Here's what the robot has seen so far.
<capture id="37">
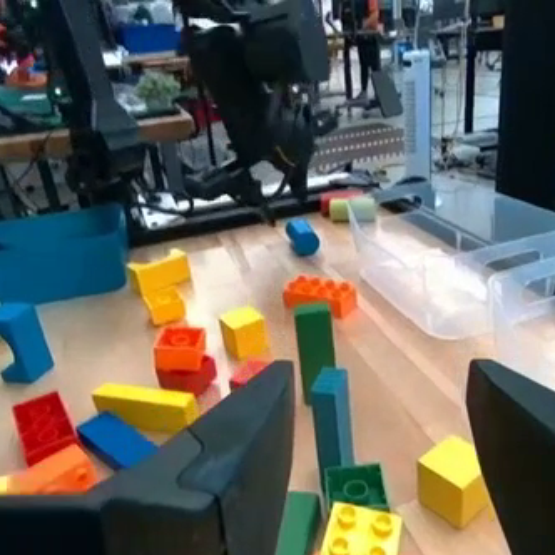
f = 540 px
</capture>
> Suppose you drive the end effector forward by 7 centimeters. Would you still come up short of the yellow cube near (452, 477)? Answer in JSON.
{"value": true}
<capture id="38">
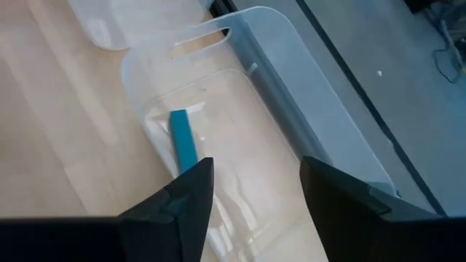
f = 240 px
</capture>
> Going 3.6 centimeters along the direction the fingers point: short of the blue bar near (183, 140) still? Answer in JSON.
{"value": true}
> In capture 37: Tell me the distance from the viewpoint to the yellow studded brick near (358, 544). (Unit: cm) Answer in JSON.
{"value_cm": 23.7}
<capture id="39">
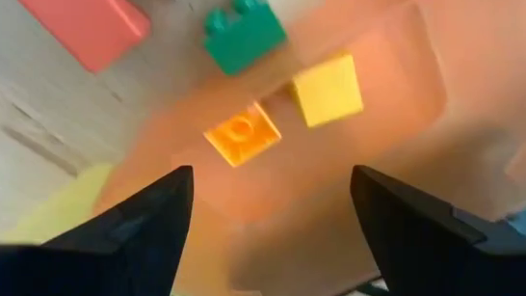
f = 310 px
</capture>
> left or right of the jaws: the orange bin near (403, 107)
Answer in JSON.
{"value": "right"}
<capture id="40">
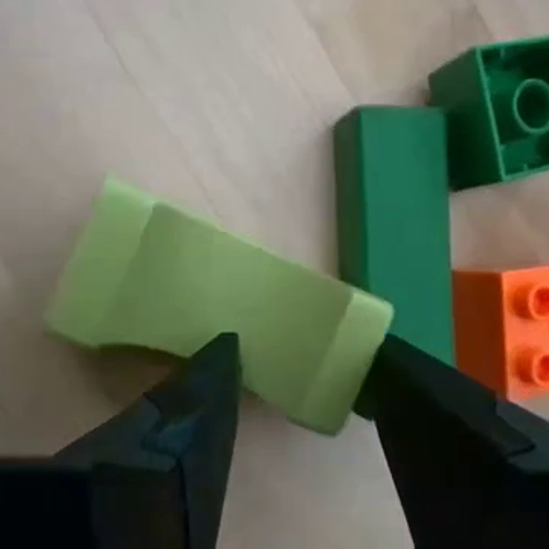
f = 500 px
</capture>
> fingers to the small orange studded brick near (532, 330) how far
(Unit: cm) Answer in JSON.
{"value_cm": 5.7}
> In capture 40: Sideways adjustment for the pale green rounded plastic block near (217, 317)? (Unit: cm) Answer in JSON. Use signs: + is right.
{"right_cm": -2.0}
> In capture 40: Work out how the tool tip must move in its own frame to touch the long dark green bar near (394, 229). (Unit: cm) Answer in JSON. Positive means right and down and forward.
{"right_cm": 2.0, "down_cm": -2.5, "forward_cm": 1.7}
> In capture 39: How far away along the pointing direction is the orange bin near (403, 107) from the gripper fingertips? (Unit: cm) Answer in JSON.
{"value_cm": 9.5}
